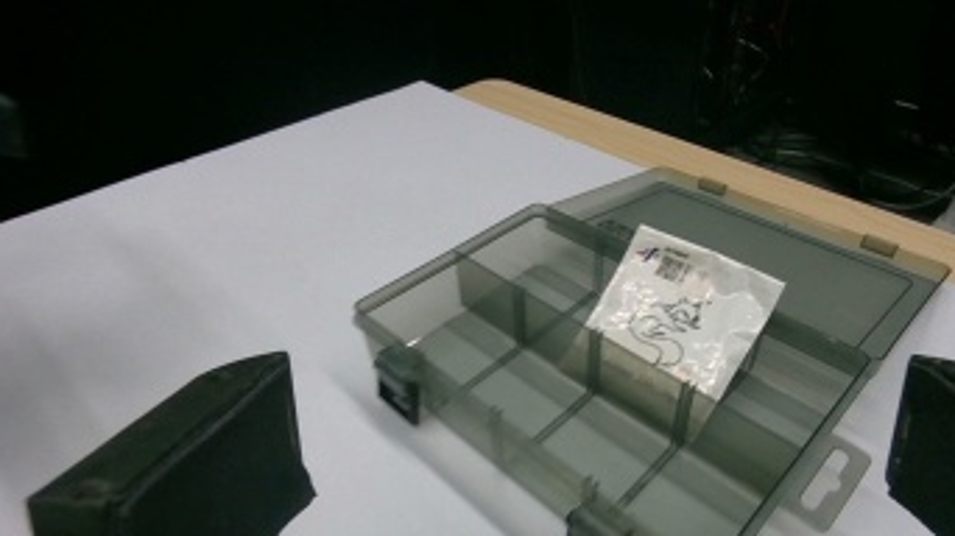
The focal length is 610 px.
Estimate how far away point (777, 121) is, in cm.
200.3
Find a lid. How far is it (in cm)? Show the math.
Position in the image: (861, 286)
Opposite edges: (624, 179), (915, 315)
Apparent span = √((915 - 624)² + (315 - 179)²) = 321 px
Physical span ≈ 19.7 cm
Distance from the camera = focal length × physical span / apparent span = 610 × 19.7 / 321 = 37.4 cm
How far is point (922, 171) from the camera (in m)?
1.743
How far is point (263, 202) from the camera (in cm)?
44.2
